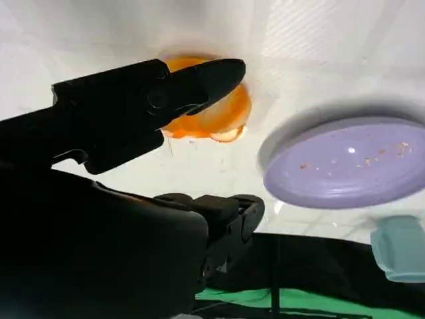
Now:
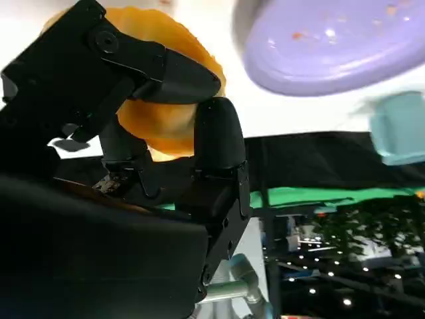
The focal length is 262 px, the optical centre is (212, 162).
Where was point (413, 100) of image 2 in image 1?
[410, 223]
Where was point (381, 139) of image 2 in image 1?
[380, 254]
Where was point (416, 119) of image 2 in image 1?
[412, 241]
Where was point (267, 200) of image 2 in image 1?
[278, 301]
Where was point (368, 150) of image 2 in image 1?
hidden
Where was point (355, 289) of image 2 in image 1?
out of view
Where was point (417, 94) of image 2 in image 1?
[413, 218]
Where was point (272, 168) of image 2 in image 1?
[285, 267]
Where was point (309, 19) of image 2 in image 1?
[311, 158]
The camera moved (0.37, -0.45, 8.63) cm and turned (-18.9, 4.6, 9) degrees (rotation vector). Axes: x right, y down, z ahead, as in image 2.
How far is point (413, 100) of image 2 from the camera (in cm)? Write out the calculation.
In image 1: (410, 223)
Lens distortion: small
Corrected for the turn = (410, 223) rotated by (18.9, -4.6, -9) degrees = (378, 107)
Parallax in x = 378 - 413 = -35 px
Pixels from centre = 378 - 212 = 166 px
Depth = (focal length · move right - pixels from centre · move ahead) / parallax = (262 · 0.37 - 166 · 8.63) / (-35) = (96.94 - 1432.58) / (-35) = -1335.64 / (-35) = 38.2 cm
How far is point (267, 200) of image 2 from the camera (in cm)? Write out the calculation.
In image 1: (278, 301)
Lens distortion: small
Corrected for the turn = (278, 301) rotated by (18.9, -4.6, -9) degrees = (263, 194)
Parallax in y = 194 - 200 = -6 px, too small to triangulate
Depth by eye ≈ 77.1 cm
